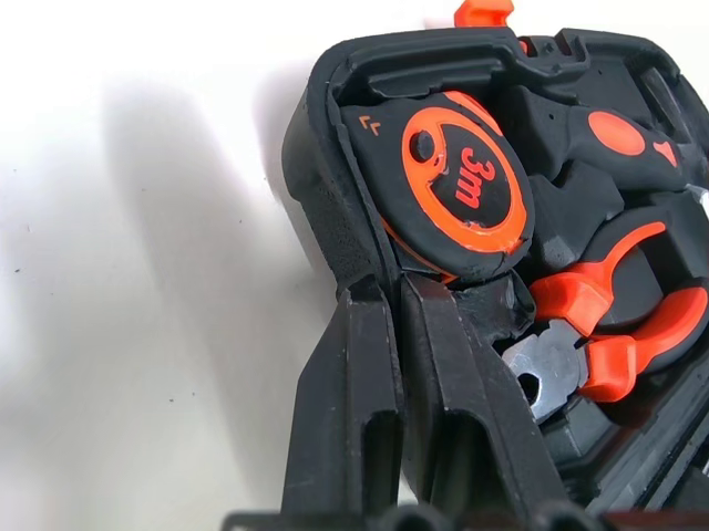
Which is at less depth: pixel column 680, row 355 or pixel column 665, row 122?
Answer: pixel column 680, row 355
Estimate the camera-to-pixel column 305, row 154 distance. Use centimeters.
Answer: 10.6
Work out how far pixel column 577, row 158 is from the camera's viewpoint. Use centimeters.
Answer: 15.2
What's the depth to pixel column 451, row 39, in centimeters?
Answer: 12.5
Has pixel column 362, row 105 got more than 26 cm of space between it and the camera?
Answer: no
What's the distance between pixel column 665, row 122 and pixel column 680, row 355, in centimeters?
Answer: 10.9
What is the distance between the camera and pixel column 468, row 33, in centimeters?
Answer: 13.0
